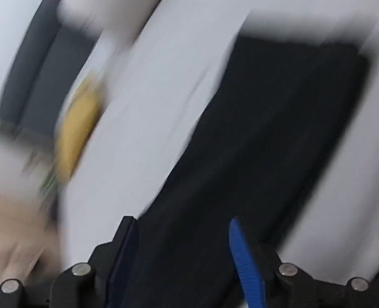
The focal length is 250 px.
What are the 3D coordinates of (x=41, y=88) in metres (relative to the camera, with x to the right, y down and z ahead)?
(-1.281, -0.576, 1.870)

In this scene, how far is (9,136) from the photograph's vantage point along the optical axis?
1855mm

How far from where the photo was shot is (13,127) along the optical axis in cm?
184.9

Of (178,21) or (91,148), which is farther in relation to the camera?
(91,148)

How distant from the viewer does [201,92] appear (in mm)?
445

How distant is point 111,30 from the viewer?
0.979 m

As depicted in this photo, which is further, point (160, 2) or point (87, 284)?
point (160, 2)

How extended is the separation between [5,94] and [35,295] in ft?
7.703

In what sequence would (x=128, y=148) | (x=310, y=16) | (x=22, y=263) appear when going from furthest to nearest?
(x=22, y=263) > (x=128, y=148) > (x=310, y=16)

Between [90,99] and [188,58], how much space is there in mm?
753

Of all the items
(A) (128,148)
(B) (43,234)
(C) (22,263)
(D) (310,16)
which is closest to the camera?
(D) (310,16)

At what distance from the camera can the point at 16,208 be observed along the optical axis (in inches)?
79.92

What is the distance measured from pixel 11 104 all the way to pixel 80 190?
1.514 meters

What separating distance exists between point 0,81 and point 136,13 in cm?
169.9

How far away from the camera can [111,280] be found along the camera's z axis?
0.245 feet

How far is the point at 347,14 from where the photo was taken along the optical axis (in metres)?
0.229

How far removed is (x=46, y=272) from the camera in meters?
1.425

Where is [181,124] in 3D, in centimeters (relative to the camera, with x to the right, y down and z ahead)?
(-1.5, -5.5, 46.4)

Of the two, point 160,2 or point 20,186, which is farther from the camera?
point 20,186

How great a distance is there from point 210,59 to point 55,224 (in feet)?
7.119

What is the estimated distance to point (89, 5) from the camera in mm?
895

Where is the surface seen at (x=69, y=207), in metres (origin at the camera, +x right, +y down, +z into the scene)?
(-0.531, 0.240, 1.023)

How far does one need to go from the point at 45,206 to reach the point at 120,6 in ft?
6.562
